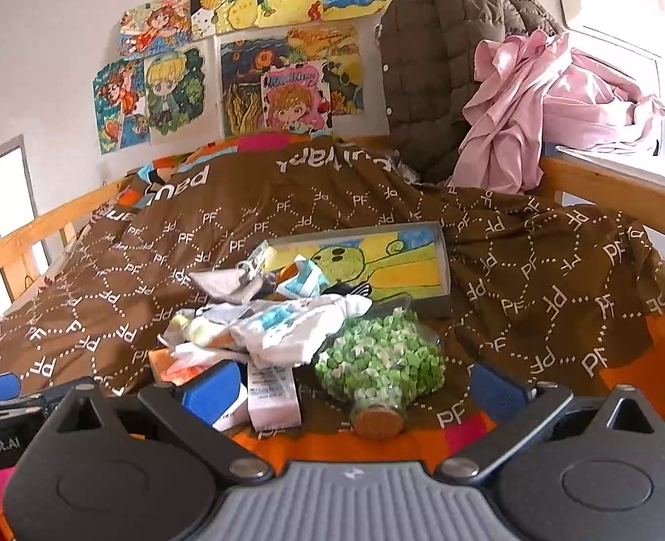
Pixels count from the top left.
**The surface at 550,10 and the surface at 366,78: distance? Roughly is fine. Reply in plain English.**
I get 0.98 metres.

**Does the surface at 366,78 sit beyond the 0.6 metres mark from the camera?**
Yes

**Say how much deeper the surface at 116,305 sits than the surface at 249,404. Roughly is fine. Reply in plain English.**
Around 0.20 metres deeper.

